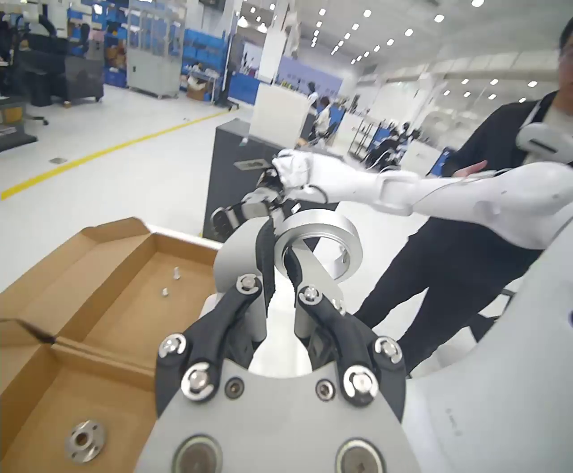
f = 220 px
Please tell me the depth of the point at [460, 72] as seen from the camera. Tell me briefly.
From where the picture was taken, the point at [460, 72] is about 530.9 centimeters away.
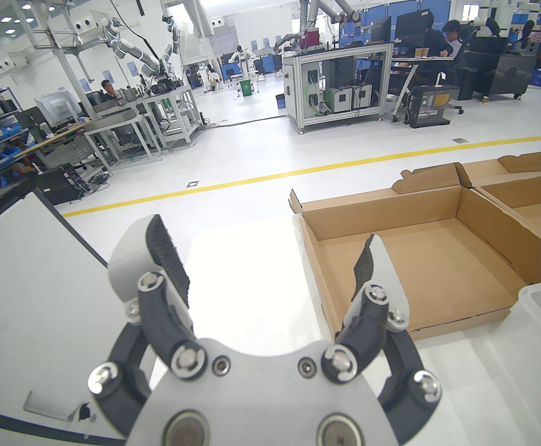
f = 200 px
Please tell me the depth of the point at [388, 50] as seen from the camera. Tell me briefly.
From where the picture was taken, the point at [388, 50] is about 235.6 centimeters away.
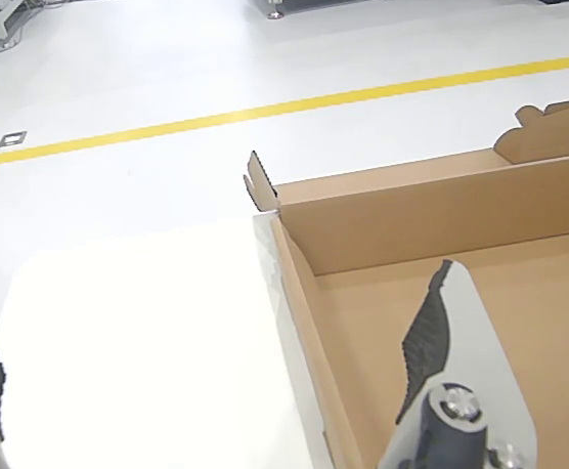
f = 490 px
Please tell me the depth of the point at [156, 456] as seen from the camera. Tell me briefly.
From where the picture was taken, the point at [156, 456] is about 31.0 centimeters away.
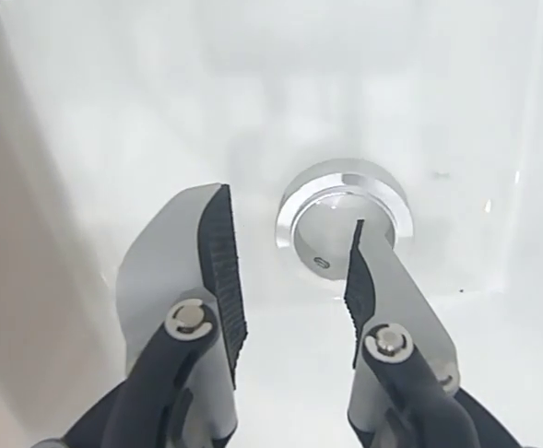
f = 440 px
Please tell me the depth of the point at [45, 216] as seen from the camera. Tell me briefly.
From where the picture was taken, the point at [45, 216] is about 17.1 centimeters away.
